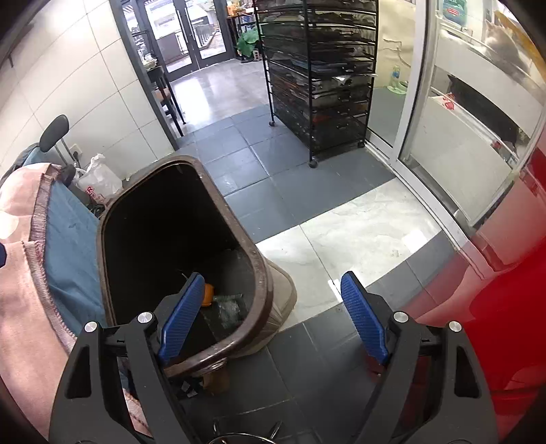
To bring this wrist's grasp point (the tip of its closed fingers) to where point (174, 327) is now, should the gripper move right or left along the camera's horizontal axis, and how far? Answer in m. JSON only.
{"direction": "left", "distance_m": 0.042}

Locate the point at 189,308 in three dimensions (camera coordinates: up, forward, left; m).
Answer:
(-0.042, 0.089, 0.041)

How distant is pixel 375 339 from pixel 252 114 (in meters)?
1.535

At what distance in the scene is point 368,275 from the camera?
670 millimetres

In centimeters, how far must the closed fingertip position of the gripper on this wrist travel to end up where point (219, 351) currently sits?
9.3

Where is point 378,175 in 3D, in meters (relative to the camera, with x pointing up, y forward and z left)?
(0.223, 0.906, -0.500)

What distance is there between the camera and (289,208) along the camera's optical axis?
0.866m

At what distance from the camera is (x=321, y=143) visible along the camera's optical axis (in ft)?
3.015

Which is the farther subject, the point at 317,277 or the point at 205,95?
the point at 205,95

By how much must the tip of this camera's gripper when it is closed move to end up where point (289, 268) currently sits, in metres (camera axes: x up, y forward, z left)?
(-0.129, 0.599, -0.054)

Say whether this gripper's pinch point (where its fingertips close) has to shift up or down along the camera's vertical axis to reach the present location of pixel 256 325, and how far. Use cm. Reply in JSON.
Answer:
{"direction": "down", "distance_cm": 5.2}

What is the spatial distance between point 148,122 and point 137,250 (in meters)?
1.069

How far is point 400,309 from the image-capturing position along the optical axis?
582mm

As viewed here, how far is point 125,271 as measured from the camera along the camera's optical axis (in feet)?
0.874

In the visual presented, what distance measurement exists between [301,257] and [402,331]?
692mm

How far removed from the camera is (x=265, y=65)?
90.9 cm

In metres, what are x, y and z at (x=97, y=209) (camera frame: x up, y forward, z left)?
(0.077, 1.010, 1.161)

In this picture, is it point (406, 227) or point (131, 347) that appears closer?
point (131, 347)

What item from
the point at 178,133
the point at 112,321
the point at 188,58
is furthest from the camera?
the point at 188,58

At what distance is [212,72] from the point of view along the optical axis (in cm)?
278.6

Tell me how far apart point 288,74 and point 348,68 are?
28.3cm

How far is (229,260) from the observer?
52.9 centimetres

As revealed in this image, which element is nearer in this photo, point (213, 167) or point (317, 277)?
point (317, 277)

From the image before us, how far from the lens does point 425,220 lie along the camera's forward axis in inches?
29.35

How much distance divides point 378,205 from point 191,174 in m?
0.770

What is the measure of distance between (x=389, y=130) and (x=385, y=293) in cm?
91.1

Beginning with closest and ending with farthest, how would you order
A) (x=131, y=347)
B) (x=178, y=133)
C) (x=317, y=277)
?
(x=131, y=347)
(x=317, y=277)
(x=178, y=133)
